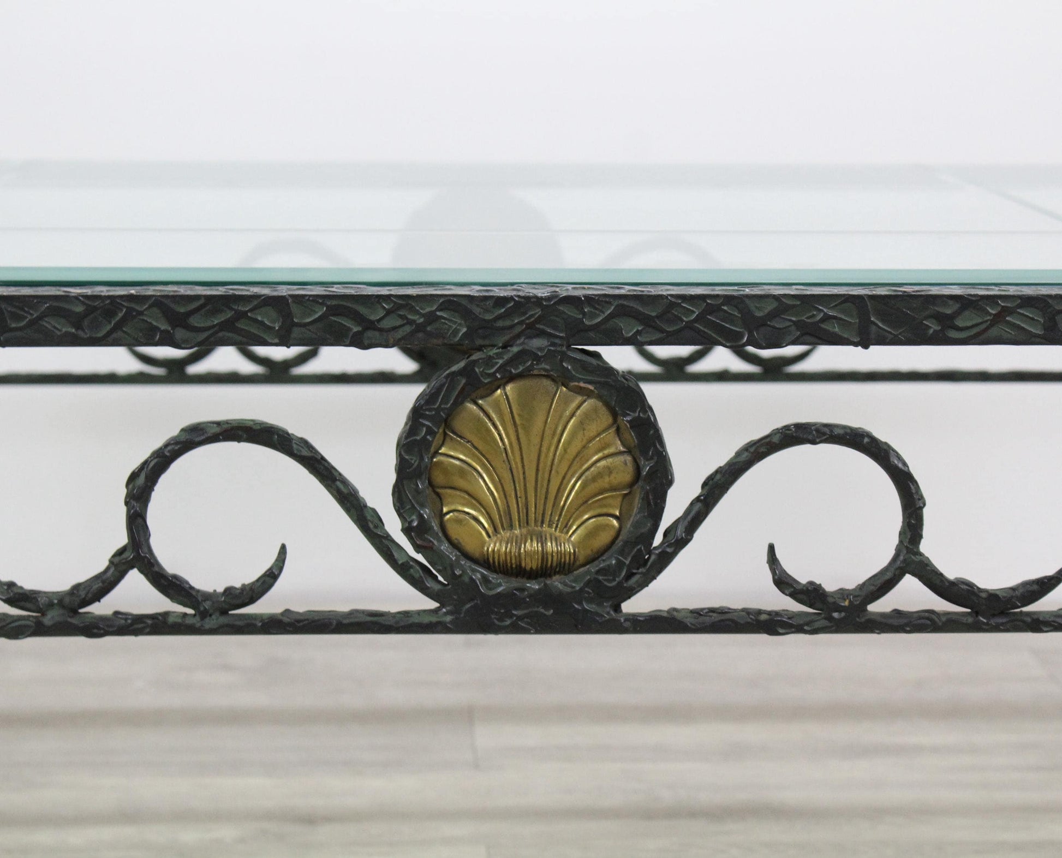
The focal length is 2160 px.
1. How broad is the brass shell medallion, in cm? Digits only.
9.7
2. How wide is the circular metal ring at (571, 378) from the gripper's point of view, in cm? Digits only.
12.9
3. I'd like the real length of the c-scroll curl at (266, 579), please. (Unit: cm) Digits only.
16.0
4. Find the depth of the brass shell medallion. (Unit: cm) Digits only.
104.3
